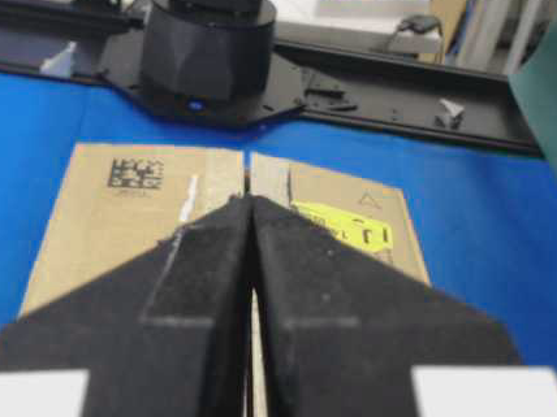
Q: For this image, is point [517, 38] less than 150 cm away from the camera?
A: no
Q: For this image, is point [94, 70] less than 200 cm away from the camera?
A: yes
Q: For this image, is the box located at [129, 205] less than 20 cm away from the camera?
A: no
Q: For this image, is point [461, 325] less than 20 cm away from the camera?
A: yes
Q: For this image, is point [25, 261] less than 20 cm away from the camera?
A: no
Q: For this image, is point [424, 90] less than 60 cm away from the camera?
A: no
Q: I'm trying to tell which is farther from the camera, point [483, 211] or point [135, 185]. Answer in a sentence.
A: That would be point [483, 211].
